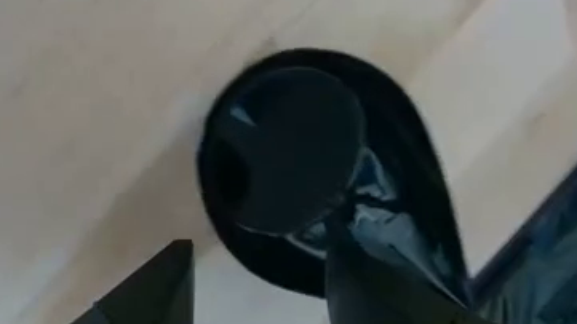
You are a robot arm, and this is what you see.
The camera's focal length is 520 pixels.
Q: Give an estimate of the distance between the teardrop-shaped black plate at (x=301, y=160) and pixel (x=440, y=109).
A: 4.3cm
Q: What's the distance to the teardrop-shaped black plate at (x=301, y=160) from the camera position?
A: 10.1cm
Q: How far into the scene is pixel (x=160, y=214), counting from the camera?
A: 9.3cm
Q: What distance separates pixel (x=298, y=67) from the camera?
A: 9.5cm
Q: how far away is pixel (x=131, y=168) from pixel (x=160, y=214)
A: 1.2cm
